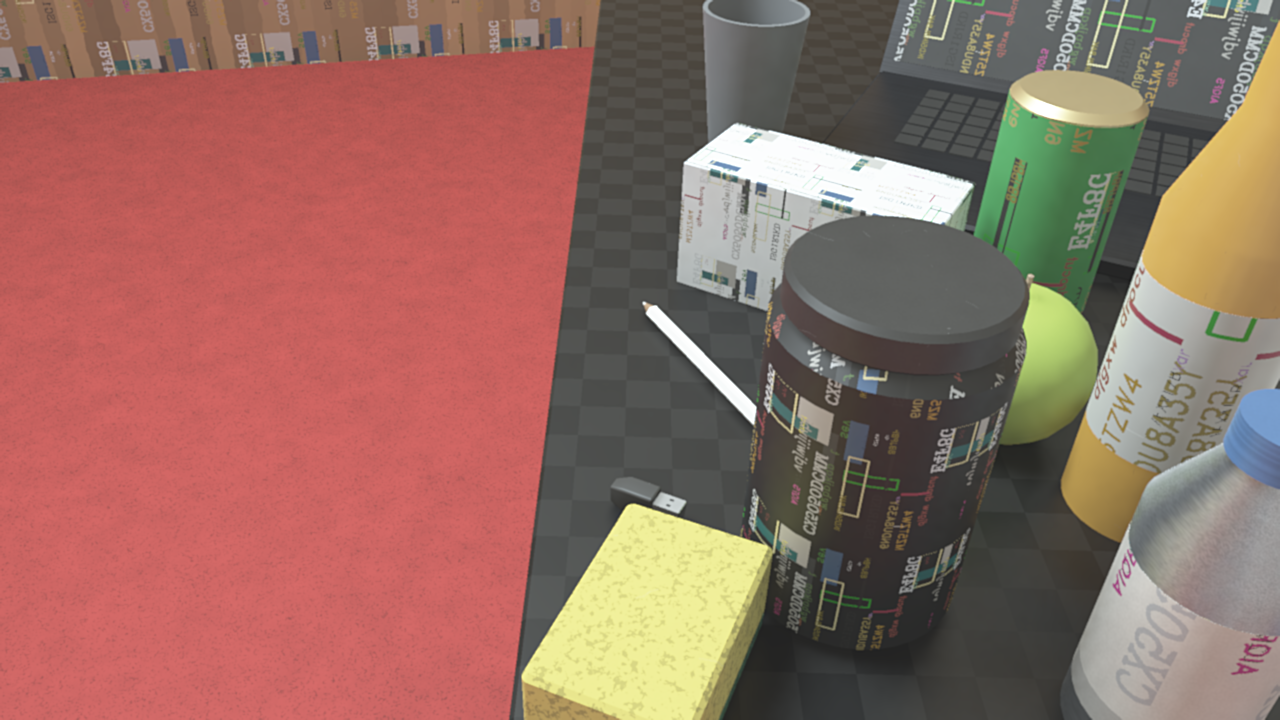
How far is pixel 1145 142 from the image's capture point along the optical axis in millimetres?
740

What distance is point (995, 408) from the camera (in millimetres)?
326

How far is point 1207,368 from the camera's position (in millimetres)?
380

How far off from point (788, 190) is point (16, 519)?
1.57 meters

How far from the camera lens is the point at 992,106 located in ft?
2.58

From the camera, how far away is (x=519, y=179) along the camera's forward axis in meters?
2.65

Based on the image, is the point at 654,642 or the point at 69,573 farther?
the point at 69,573

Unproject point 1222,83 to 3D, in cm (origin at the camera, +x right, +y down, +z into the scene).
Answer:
(42.4, -20.1, 76.1)

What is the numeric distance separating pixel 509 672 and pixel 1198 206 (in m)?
1.23

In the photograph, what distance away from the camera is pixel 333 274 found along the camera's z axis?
225.7 cm

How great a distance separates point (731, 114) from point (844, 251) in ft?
1.24

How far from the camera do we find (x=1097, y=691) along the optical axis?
0.34 metres

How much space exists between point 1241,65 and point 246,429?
159.1cm

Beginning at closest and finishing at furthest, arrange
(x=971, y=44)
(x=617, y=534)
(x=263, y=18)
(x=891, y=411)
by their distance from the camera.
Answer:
(x=891, y=411) < (x=617, y=534) < (x=971, y=44) < (x=263, y=18)

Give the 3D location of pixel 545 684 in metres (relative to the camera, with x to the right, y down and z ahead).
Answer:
(-0.029, 0.100, 0.323)

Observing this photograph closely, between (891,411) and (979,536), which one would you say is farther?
(979,536)

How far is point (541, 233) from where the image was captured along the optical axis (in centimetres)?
243.1
